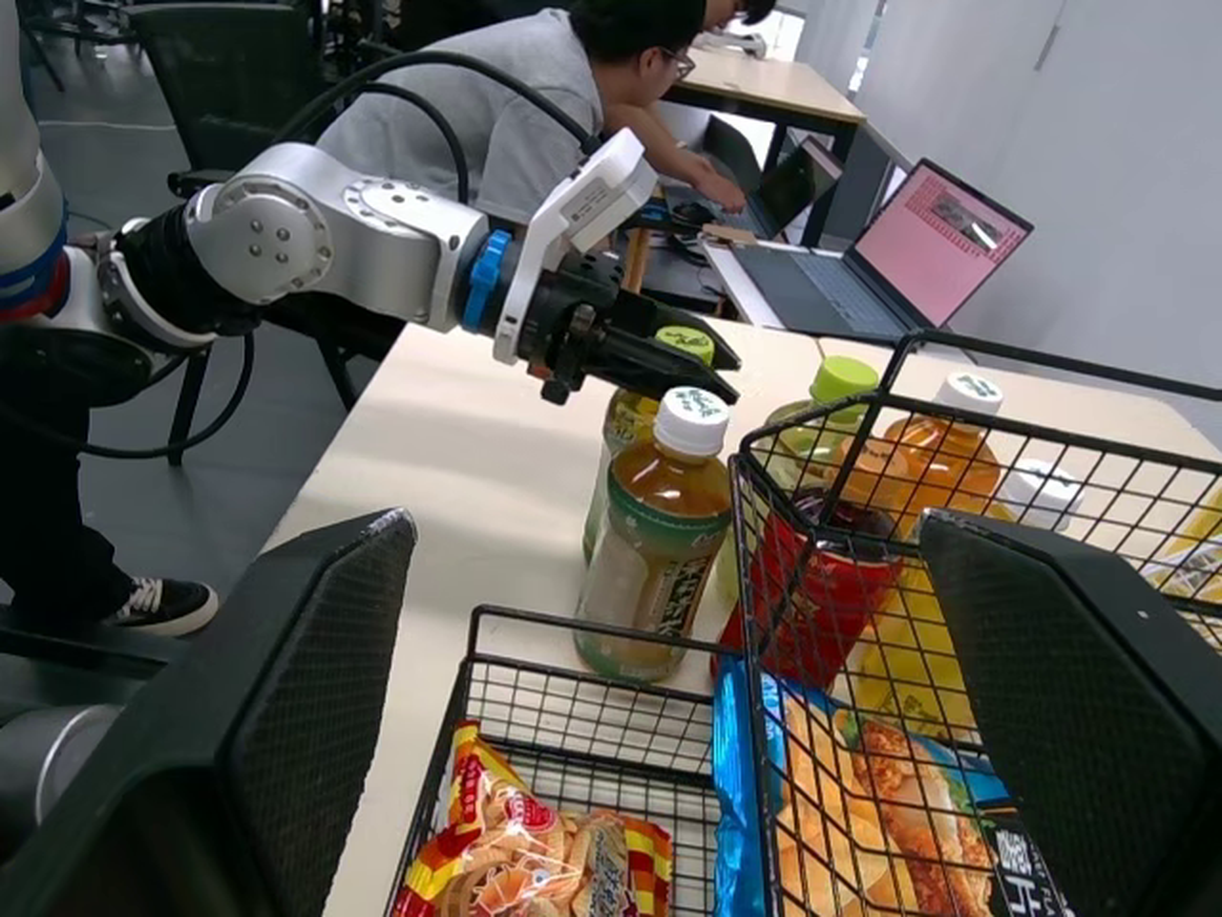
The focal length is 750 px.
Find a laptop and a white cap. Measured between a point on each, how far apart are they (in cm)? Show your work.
Laptop: at (940, 237), depth ≈ 117.1 cm
White cap: at (694, 419), depth ≈ 29.6 cm
Difference across the image ≈ 58.8 cm
Depth difference = 117.1 - 29.6 = 87.5 cm
Straight-line distance = √(difference across the image² + depth difference²) = √(58.8² + 87.5²) = 105.4 cm
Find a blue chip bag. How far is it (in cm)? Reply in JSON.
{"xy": [902, 864], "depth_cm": 23.2}
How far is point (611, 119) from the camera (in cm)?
122.6
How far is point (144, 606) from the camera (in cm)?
105.7
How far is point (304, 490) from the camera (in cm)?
44.0
